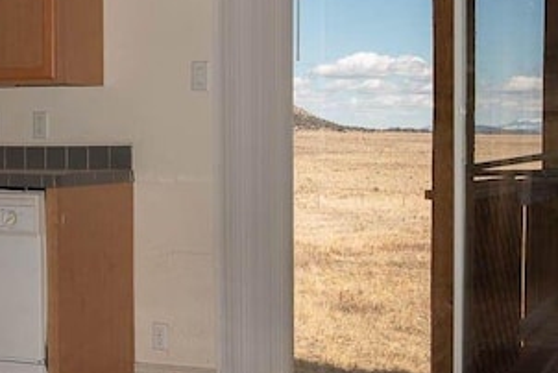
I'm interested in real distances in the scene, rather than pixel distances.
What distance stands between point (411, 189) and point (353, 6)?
78cm

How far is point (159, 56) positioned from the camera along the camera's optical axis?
5.04m

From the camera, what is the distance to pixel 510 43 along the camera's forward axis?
4.52 meters

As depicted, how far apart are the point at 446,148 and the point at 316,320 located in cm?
91

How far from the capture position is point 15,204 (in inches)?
180

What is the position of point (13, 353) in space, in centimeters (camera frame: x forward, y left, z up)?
(462, 105, -66)

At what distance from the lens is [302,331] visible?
4927mm

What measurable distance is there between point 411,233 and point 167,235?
3.48 feet

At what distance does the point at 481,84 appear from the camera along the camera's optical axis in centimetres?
457

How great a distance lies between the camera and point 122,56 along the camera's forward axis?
201 inches

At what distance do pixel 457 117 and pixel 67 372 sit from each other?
5.99 feet

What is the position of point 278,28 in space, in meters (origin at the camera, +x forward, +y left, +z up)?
(4.77, 0.00, 0.64)

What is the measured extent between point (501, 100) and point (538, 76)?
0.16m

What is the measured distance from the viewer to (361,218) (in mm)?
4800

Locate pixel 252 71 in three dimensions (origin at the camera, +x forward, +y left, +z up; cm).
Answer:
(482, 11, 47)

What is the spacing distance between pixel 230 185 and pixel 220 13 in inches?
28.1

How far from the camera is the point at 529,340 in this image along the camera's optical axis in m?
4.56

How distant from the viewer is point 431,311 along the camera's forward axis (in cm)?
471
